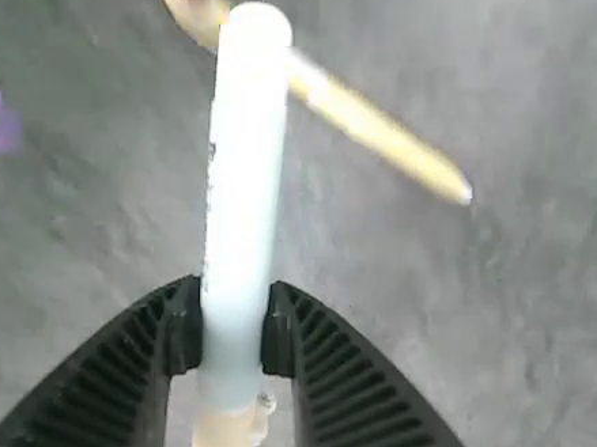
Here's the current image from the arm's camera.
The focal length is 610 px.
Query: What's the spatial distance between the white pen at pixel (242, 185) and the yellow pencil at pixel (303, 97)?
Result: Taking depth into account, the white pen at pixel (242, 185) and the yellow pencil at pixel (303, 97) are 12.3 centimetres apart.
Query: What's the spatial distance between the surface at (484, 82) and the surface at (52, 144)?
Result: Taking depth into account, the surface at (484, 82) and the surface at (52, 144) are 16.3 centimetres apart.
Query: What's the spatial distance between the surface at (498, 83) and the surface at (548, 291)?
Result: Taking depth into account, the surface at (498, 83) and the surface at (548, 291) are 8.3 centimetres apart.
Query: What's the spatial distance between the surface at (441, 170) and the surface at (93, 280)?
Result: Taking depth into account, the surface at (441, 170) and the surface at (93, 280) are 13.7 centimetres apart.
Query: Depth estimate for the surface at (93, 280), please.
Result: The depth of the surface at (93, 280) is 22.3 centimetres.
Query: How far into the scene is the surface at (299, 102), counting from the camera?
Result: Looking through the camera, the surface at (299, 102) is about 22.8 centimetres away.
